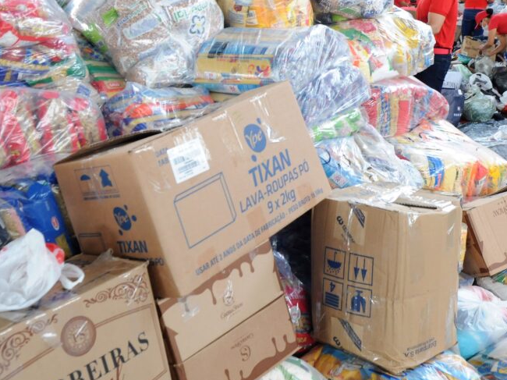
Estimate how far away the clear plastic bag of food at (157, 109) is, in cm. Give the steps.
Edge pixels: (102, 114), (212, 97)
Physical size: about 28.8 cm
Size in the image = sqrt((212 - 102)^2 + (114 - 97)^2) = 111 px
Focal length: about 670 px
Depth = focal length * physical size / size in the image = 670 * 28.8 / 111 = 173.8 cm
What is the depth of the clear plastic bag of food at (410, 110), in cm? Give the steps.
Edge pixels: (362, 106), (448, 106)
Physical size: about 30.7 cm
Size in the image = 448 - 362 = 86 px
Depth = focal length * physical size / size in the image = 670 * 30.7 / 86 = 239.2 cm
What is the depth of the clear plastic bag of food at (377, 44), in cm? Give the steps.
Edge pixels: (354, 57), (433, 35)
Physical size: about 30.0 cm
Size in the image = sqrt((433 - 354)^2 + (57 - 35)^2) = 82 px
Depth = focal length * physical size / size in the image = 670 * 30.0 / 82 = 245.1 cm
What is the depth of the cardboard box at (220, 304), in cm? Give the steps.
Edge pixels: (165, 334), (278, 274)
Physical size: about 25.7 cm
Size in the image = sqrt((278 - 165)^2 + (334 - 274)^2) = 128 px
Depth = focal length * physical size / size in the image = 670 * 25.7 / 128 = 134.5 cm
